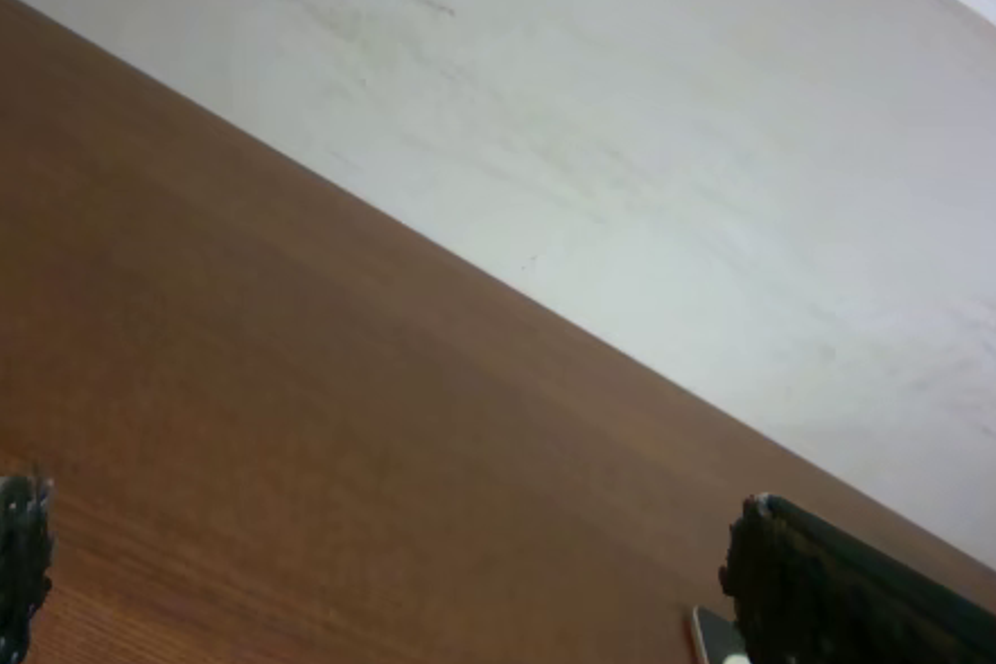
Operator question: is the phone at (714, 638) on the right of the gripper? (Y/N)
Y
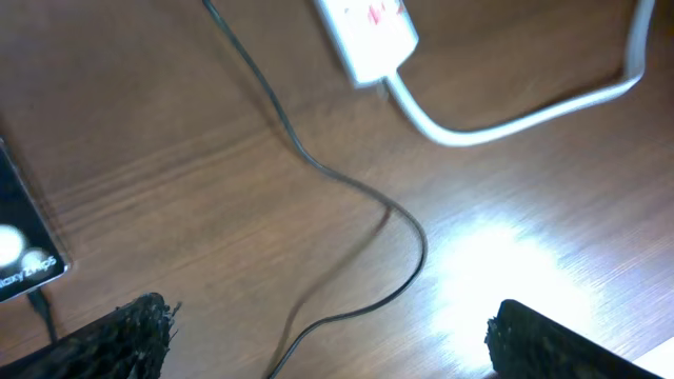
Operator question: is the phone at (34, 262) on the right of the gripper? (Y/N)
N
